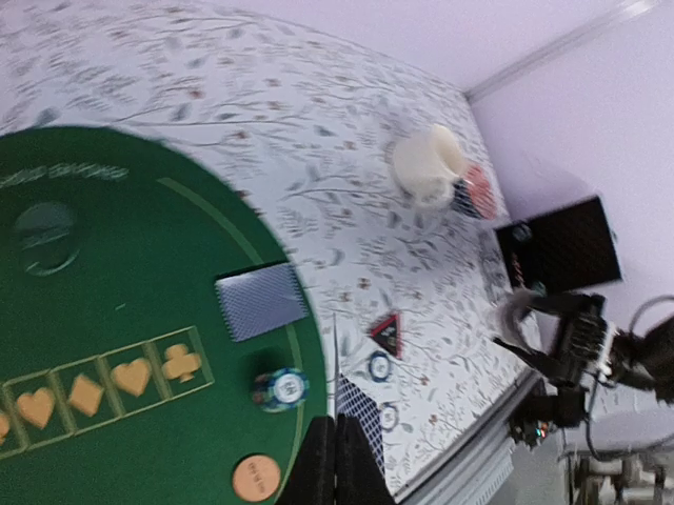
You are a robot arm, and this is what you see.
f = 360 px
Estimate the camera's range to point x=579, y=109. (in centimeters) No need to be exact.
67 centimeters.

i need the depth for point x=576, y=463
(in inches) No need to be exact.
32 inches.

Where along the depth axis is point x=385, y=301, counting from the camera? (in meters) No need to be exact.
0.46 meters.

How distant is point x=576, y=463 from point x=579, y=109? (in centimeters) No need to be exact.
103 centimeters.

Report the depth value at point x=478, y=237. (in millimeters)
669 millimeters.

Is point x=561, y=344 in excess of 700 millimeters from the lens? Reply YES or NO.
NO.

